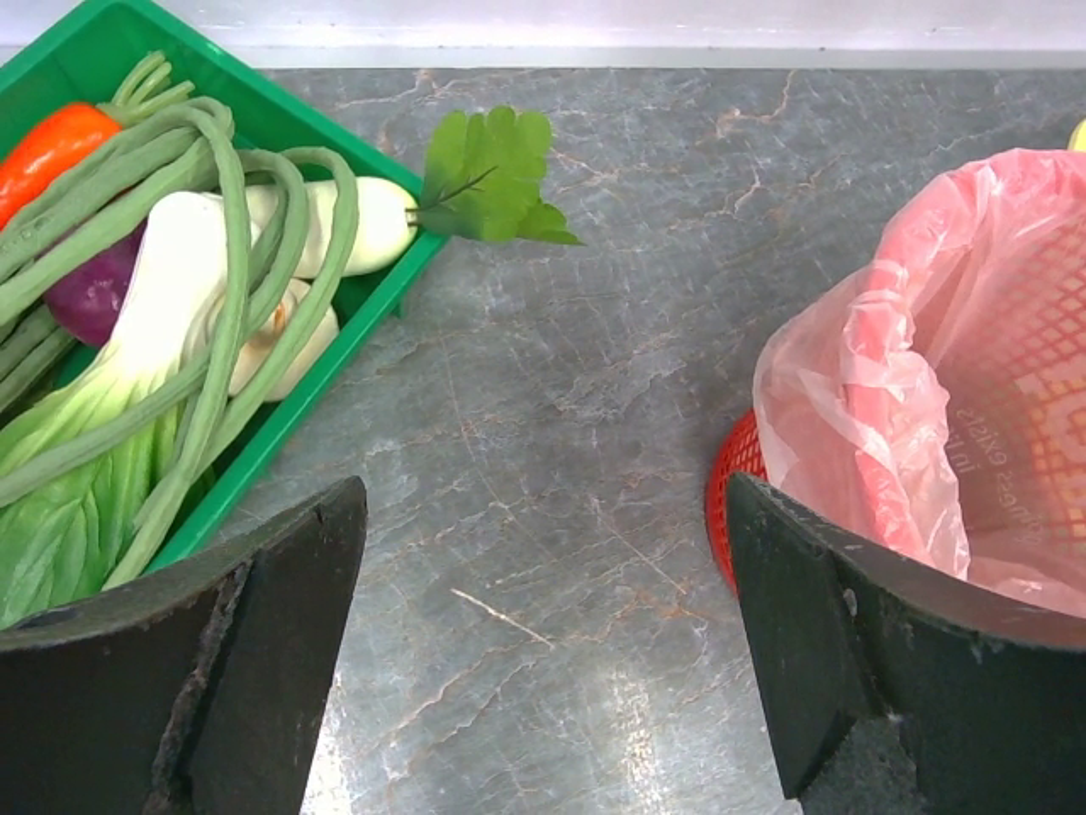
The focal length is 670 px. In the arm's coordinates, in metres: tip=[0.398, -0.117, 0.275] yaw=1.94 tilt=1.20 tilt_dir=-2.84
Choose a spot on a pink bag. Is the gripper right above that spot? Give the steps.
Pink bag: pixel (922, 394)
Spot straight below the gripper: (473, 581)
Error right in the picture ≈ 0.139 m
Error up in the picture ≈ 0.047 m
Picture right, in the arm's axes = (cos(yaw), sin(yaw)) = (cos(1.94), sin(1.94)) = (-0.361, 0.933)
Picture up, in the arm's axes = (-sin(yaw), cos(yaw)) = (-0.933, -0.361)
Move = error right · picture right + error up · picture up = 0.139 · (-0.361, 0.933) + 0.047 · (-0.933, -0.361) = (-0.094, 0.113) m
New position = tip + move = (0.398, -0.117) + (-0.094, 0.113) = (0.304, -0.004) m
Distance to move = √((-0.094)² + 0.113²) = 0.147 m
Lined up (within 0.02 m)? 0.147 ≥ 0.02, so no
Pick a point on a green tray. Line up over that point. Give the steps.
Green tray: pixel (85, 55)
Spot straight below the gripper: (473, 581)
Error right in the picture ≈ -0.237 m
Error up in the picture ≈ 0.287 m
Picture right, in the arm's axes = (cos(yaw), sin(yaw)) = (cos(1.94), sin(1.94)) = (-0.361, 0.933)
Picture up, in the arm's axes = (-sin(yaw), cos(yaw)) = (-0.933, -0.361)
Move = error right · picture right + error up · picture up = -0.237 · (-0.361, 0.933) + 0.287 · (-0.933, -0.361) = (-0.182, -0.325) m
New position = tip + move = (0.398, -0.117) + (-0.182, -0.325) = (0.216, -0.442) m
Distance to move = √((-0.182)² + (-0.325)²) = 0.372 m
Lined up already (within 0.02 m)? 0.372 ≥ 0.02, so no
